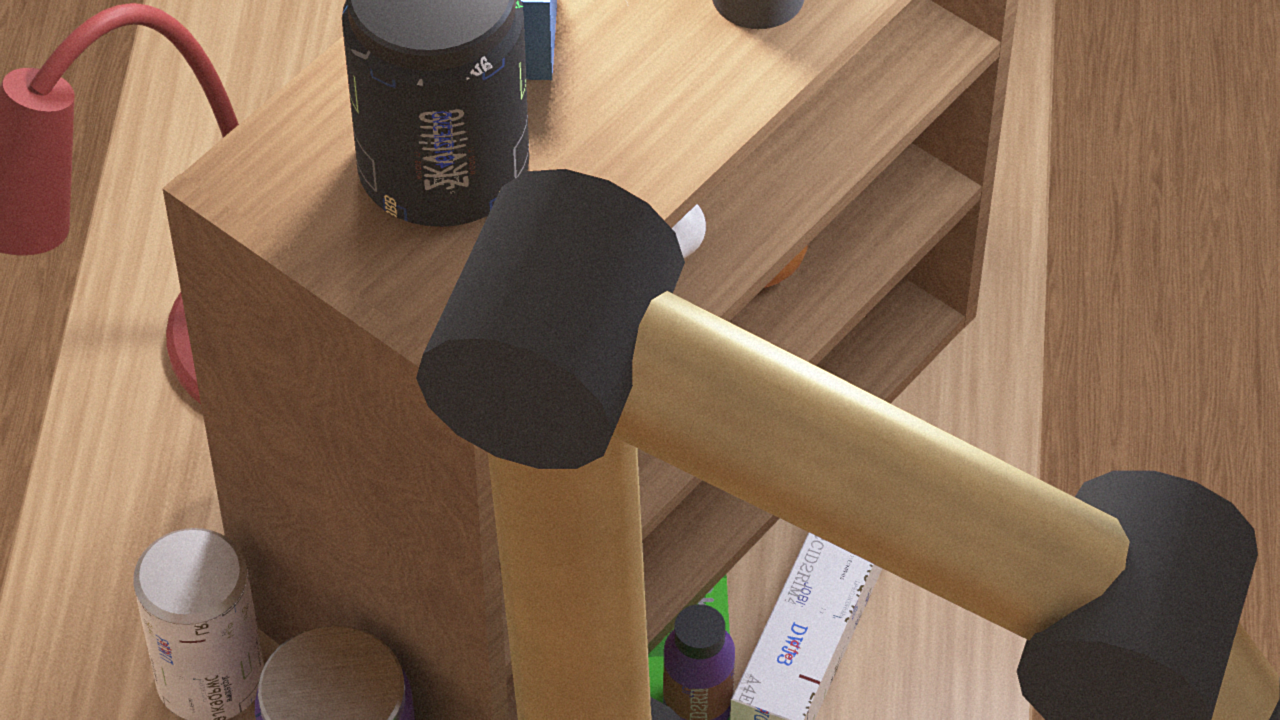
How much further away from here is the point at (86,81) than the bottle at (699,665)?
around 1.54 meters
which one closer to camera, the point at (814,318) or the point at (536,34)?
the point at (536,34)
I need to know: is the can at (199,624) nearer the camera than the point at (734,402) is? True or false?
false
I'd like the distance from the camera to the point at (397,640).
around 1.96 meters
Give me the depth of the point at (365,176).
around 1.75 meters
Estimate how far from the lens the point at (289,705) is.
around 1.92 meters
Not the pixel distance, the real one: how far is the can at (199,624) from the bottle at (699,665)?
around 0.29 meters
